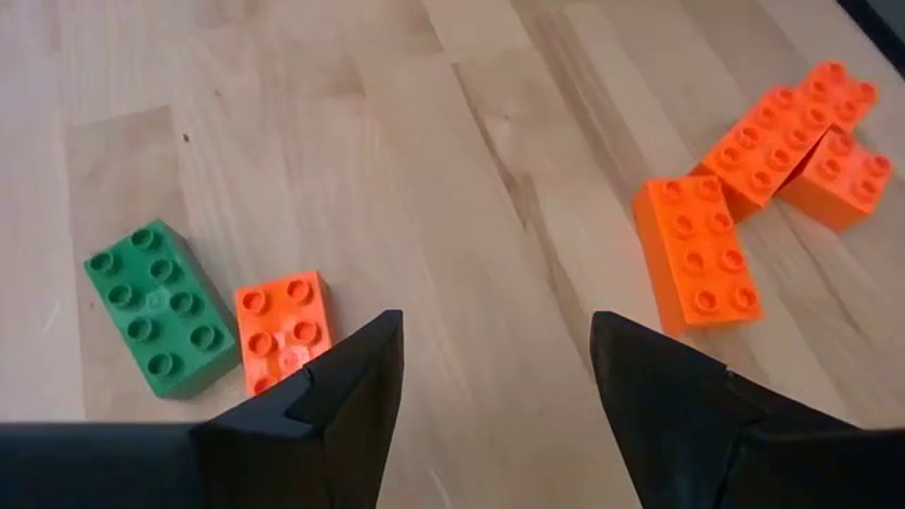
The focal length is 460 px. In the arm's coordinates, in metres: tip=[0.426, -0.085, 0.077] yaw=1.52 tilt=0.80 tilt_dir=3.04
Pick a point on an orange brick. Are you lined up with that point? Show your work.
Orange brick: at (280, 306)
Going straight down, the gripper lands at: (474, 393)
Offset right in the picture ≈ -0.073 m
Offset up in the picture ≈ 0.027 m
Picture right, in the arm's axes = (cos(yaw), sin(yaw)) = (cos(1.52), sin(1.52)) = (0.051, 0.999)
Picture up, in the arm's axes = (-sin(yaw), cos(yaw)) = (-0.999, 0.051)
Move = offset right × picture right + offset up × picture up = -0.073 × (0.051, 0.999) + 0.027 × (-0.999, 0.051) = (-0.031, -0.072) m
Goal = tip + move = (0.426, -0.085) + (-0.031, -0.072) = (0.395, -0.157) m
Distance to move = √((-0.031)² + (-0.072)²) = 0.078 m
Lined up (within 0.02 m)? 0.078 ≥ 0.02, so no
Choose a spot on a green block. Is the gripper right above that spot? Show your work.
Green block: at (174, 320)
Going straight down, the gripper lands at: (474, 393)
Offset right in the picture ≈ -0.111 m
Offset up in the picture ≈ 0.022 m
Picture right, in the arm's axes = (cos(yaw), sin(yaw)) = (cos(1.52), sin(1.52)) = (0.051, 0.999)
Picture up, in the arm's axes = (-sin(yaw), cos(yaw)) = (-0.999, 0.051)
Move = offset right × picture right + offset up × picture up = -0.111 × (0.051, 0.999) + 0.022 × (-0.999, 0.051) = (-0.028, -0.110) m
Goal = tip + move = (0.426, -0.085) + (-0.028, -0.110) = (0.398, -0.195) m
Distance to move = √((-0.028)² + (-0.110)²) = 0.114 m
Lined up (within 0.02 m)? 0.114 ≥ 0.02, so no
